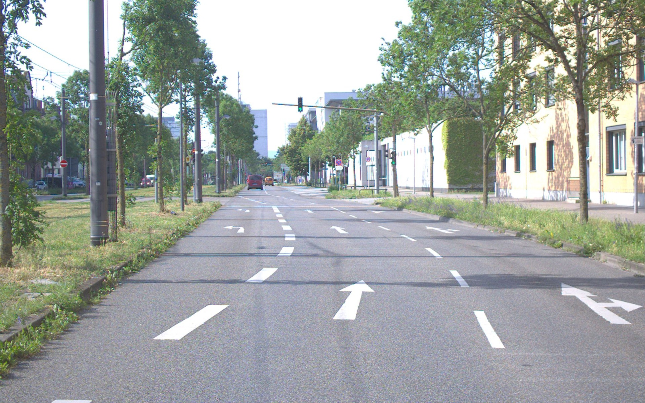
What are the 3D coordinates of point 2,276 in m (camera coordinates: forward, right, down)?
(16.02, -4.43, 1.10)

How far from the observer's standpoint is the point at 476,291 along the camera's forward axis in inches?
646

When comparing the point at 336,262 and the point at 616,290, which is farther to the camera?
the point at 336,262

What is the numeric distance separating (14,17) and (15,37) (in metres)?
0.33

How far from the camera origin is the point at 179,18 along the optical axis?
2928 centimetres

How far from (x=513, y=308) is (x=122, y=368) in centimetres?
630

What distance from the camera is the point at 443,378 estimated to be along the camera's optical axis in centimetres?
913

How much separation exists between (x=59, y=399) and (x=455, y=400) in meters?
2.80

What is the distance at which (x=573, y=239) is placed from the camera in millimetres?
26377

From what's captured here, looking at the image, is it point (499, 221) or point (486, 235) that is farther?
point (499, 221)

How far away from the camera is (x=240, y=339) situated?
11.1 meters

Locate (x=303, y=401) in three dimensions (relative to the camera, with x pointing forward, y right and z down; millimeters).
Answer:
(8036, -117, 1413)

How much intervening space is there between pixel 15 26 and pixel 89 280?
3.99m

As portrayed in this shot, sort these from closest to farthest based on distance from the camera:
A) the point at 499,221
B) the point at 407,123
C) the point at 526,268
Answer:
1. the point at 526,268
2. the point at 499,221
3. the point at 407,123

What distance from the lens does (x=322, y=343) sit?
1092cm

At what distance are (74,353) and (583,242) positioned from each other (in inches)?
676

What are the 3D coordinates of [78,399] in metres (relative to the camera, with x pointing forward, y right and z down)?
(8.14, -1.71, 1.42)

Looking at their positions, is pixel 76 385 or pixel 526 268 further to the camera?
pixel 526 268

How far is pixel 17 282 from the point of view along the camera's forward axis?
600 inches

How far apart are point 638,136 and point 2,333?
39.4m

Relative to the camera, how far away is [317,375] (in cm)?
925

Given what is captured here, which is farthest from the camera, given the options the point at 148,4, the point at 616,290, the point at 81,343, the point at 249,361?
the point at 148,4

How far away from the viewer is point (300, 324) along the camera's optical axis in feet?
40.8
